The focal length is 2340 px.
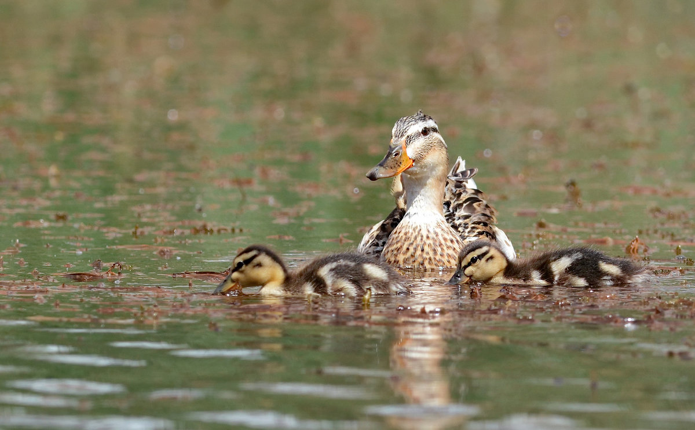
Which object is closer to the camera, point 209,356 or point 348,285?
point 209,356

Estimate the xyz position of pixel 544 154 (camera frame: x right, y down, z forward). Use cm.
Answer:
(288, -88, 3431)

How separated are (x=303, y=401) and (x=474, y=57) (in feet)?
154

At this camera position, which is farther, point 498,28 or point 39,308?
point 498,28

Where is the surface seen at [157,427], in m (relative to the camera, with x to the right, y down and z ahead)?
(-0.86, 0.97, 10.65)

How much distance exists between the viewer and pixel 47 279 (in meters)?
18.0

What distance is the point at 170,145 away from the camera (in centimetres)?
3512

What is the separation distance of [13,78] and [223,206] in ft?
74.3

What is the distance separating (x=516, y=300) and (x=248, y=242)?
21.2ft

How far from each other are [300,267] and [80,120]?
2213 cm

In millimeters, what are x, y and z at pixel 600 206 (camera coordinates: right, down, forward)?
(2921, -93, 27000)

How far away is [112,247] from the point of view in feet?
71.1

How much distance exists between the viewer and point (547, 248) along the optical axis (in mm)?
21828

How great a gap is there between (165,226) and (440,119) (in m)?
16.2

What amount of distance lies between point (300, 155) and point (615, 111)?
417 inches

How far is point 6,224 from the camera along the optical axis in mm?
23797

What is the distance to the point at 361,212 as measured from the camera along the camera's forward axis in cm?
2672

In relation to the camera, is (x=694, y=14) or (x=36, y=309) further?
(x=694, y=14)

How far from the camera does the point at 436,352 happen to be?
13.4 metres

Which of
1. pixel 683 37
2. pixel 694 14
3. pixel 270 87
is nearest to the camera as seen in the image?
pixel 270 87

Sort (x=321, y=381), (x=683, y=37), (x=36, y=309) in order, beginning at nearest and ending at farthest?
1. (x=321, y=381)
2. (x=36, y=309)
3. (x=683, y=37)

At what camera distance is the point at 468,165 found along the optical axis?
32375 mm

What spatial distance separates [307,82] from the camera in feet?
163
